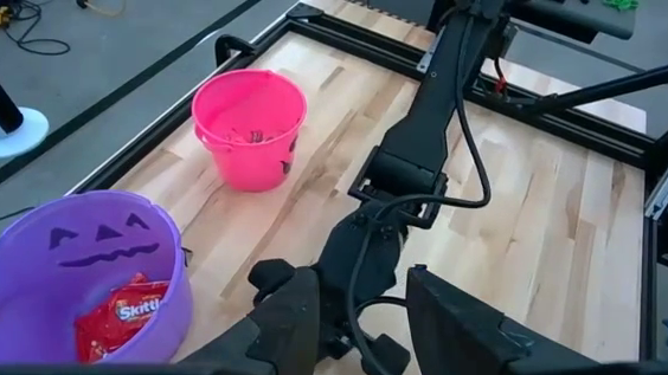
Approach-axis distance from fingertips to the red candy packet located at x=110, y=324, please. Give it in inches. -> Roughly 9.8 inches.
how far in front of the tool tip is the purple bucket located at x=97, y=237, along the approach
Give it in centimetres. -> Roughly 28.7 centimetres.
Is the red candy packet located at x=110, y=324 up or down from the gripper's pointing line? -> Down.
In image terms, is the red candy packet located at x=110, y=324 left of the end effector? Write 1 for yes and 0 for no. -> 1
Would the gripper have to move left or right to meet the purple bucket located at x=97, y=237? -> Left.
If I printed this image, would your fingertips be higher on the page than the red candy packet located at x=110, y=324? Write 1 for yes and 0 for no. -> 1.
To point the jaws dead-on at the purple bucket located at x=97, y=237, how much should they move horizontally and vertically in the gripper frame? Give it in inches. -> 10.4 inches left; 4.3 inches down.
